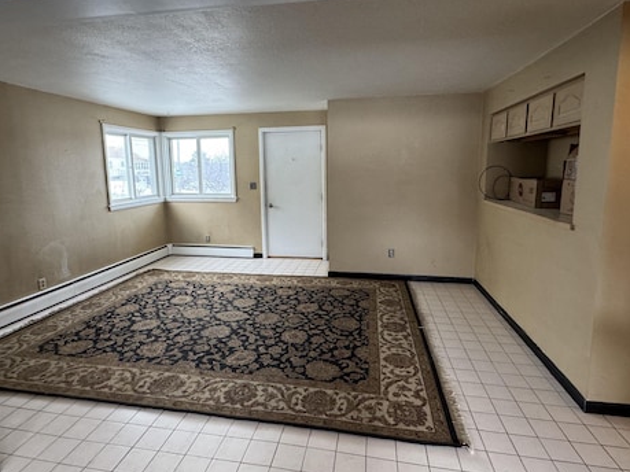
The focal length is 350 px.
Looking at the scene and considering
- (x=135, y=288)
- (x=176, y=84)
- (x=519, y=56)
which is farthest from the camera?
(x=135, y=288)

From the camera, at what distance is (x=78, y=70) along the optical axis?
277 cm

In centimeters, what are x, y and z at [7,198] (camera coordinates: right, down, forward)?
(-289, -36, 319)

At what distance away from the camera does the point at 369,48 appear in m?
2.37

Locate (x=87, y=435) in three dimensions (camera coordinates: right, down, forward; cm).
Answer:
(-125, 109, 196)

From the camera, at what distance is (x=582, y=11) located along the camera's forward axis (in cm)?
184

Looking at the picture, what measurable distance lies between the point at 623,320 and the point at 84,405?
3195mm

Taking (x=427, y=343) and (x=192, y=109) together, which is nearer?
(x=427, y=343)

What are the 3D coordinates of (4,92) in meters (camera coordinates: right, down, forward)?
(-2.89, -1.34, 3.10)

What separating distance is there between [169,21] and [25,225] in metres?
2.78

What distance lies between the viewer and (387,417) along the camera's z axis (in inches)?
81.3

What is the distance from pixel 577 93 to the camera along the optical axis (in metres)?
2.20

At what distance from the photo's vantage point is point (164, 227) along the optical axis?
5716 mm

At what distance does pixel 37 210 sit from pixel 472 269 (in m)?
4.83

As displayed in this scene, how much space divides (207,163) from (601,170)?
195 inches

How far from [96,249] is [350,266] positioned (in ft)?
10.4

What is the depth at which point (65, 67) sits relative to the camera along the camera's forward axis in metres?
2.69

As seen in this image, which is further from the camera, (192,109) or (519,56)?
(192,109)

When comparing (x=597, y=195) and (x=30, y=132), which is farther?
(x=30, y=132)

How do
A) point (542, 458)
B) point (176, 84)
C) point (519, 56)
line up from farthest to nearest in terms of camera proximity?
point (176, 84)
point (519, 56)
point (542, 458)

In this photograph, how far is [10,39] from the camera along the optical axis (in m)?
2.04

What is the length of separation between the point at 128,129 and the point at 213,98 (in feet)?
5.39

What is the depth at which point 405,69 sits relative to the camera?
9.49 ft
